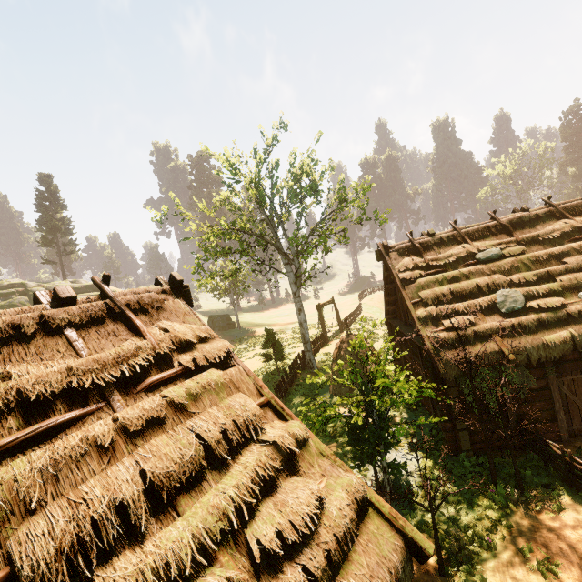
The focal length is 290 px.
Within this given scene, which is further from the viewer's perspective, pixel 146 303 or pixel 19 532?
pixel 146 303

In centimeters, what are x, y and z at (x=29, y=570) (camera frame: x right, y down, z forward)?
(-221, 236, 246)

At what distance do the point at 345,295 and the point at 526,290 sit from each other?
213 ft

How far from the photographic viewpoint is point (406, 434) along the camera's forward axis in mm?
11898

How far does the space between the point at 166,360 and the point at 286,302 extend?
2947 inches

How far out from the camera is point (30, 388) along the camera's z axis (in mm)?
3602

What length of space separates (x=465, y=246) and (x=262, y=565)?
42.9 ft

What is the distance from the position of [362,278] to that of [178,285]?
7433 centimetres

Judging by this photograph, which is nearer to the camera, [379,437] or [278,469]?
[278,469]

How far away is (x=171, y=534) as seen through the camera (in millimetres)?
3051

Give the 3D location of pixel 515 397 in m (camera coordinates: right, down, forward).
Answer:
(7.53, 3.59, 9.77)

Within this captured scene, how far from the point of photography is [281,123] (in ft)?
58.0

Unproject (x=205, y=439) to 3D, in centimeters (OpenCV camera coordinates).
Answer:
(-120, 208, 407)

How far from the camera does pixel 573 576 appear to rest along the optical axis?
6078 millimetres

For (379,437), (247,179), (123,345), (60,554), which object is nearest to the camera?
(60,554)

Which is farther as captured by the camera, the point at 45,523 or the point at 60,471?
the point at 60,471

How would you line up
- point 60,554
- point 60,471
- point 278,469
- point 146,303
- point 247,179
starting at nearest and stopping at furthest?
point 60,554, point 60,471, point 278,469, point 146,303, point 247,179

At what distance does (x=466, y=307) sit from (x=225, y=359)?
9.25 meters

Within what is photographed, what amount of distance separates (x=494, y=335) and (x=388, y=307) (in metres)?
6.91

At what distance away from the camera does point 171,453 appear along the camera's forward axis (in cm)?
362

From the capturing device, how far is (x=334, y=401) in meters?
15.5

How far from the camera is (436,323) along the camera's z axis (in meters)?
10.7

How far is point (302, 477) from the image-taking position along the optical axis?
407 centimetres
